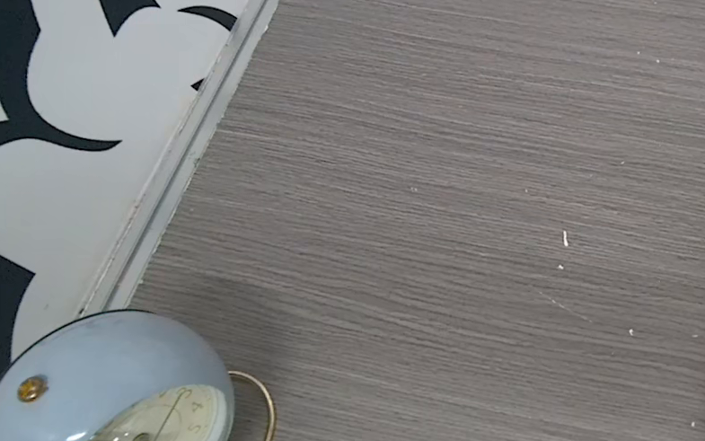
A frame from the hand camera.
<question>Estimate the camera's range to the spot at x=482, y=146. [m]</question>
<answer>0.396 meters.</answer>
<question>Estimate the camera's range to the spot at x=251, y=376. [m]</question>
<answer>0.372 meters.</answer>
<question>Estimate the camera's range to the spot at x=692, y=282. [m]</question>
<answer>0.311 meters.</answer>
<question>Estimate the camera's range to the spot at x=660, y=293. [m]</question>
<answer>0.315 meters.</answer>
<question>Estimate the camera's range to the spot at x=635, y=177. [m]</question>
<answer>0.352 meters.</answer>
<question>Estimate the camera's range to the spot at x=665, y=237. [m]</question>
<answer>0.328 meters.</answer>
